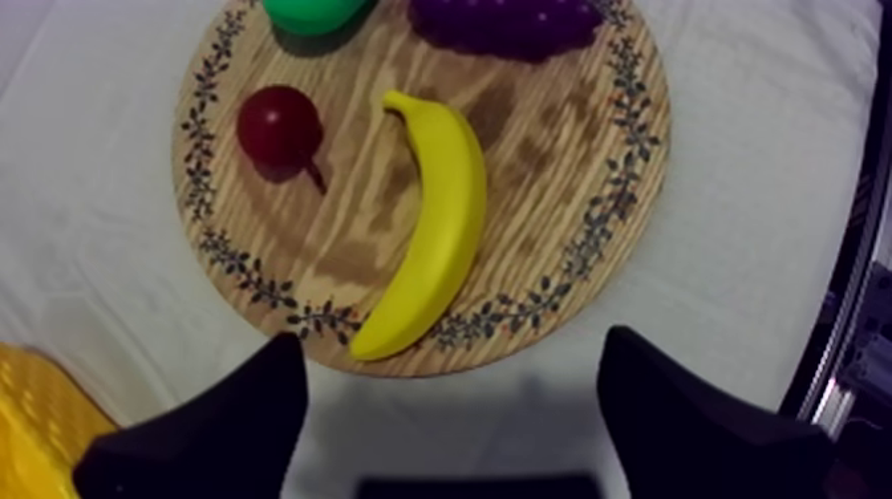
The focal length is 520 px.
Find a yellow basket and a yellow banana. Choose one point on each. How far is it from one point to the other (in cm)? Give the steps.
Yellow basket: at (32, 417), depth ≈ 22.9 cm
Yellow banana: at (438, 226), depth ≈ 26.7 cm
Offset across the image ≈ 27.8 cm
Depth offset = 26.7 − 22.9 = 3.8 cm
Straight-line distance = √(offset across the image² + depth offset²) = √(27.8² + 3.8²) = 28.1 cm
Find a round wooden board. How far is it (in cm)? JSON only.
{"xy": [558, 174], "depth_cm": 29.9}
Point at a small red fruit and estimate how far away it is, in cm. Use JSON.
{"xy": [278, 126], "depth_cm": 28.5}
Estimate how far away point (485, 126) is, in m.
0.317
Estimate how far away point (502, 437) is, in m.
0.285
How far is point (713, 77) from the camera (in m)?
0.293
